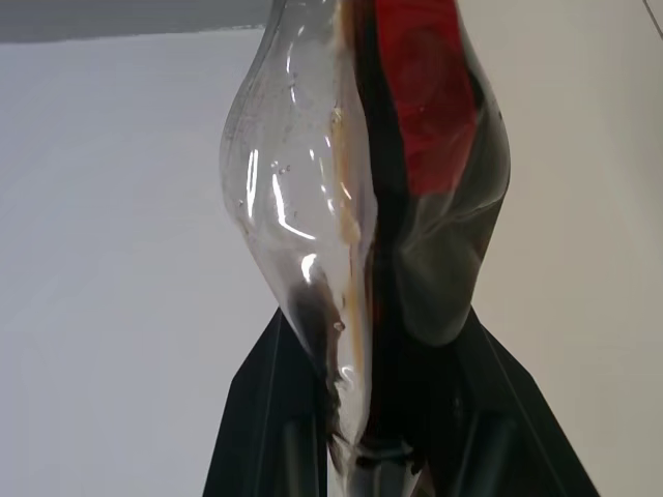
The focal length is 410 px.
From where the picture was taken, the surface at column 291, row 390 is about 6.2 centimeters away.
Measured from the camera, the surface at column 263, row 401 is 6.1 centimeters away.
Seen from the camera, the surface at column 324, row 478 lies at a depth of 6.3 centimeters.
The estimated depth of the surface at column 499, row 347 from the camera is 7.0 centimeters.
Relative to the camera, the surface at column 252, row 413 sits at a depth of 6.0 centimeters.
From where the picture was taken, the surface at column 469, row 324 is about 7.3 centimeters away.
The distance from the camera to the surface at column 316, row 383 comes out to 6.4 centimeters.
